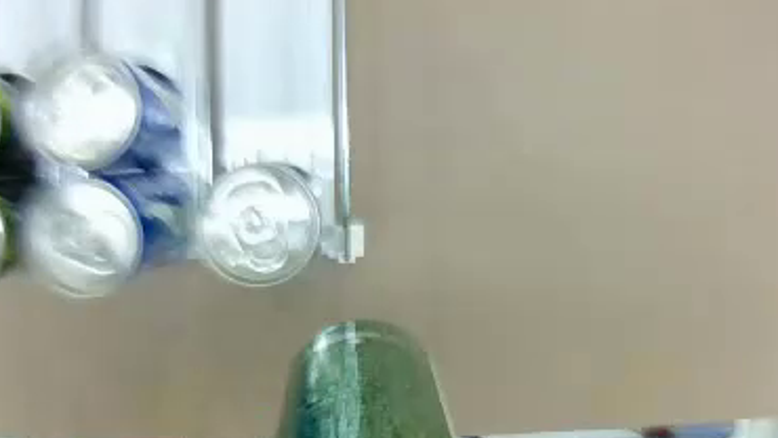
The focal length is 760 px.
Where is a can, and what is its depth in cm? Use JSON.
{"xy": [259, 222], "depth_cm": 30.9}
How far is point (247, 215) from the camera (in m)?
0.309
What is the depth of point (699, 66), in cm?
45.4
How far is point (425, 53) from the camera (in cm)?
43.9
